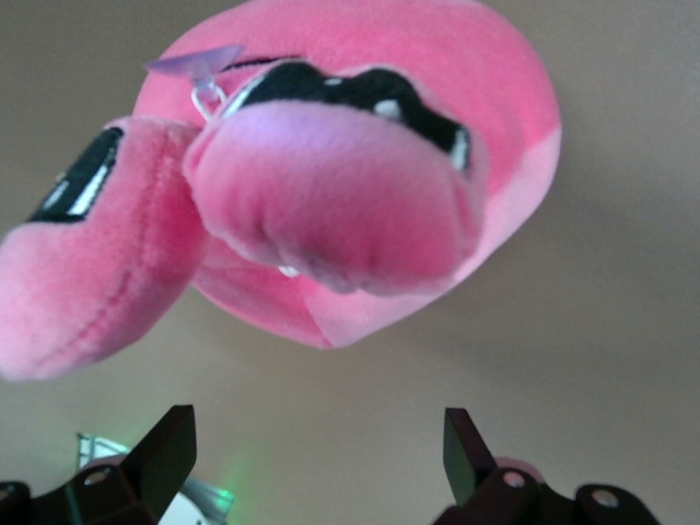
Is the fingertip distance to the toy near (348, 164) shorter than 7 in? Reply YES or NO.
YES.
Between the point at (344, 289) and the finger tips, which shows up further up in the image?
The point at (344, 289).
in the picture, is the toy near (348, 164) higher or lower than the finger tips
Higher.
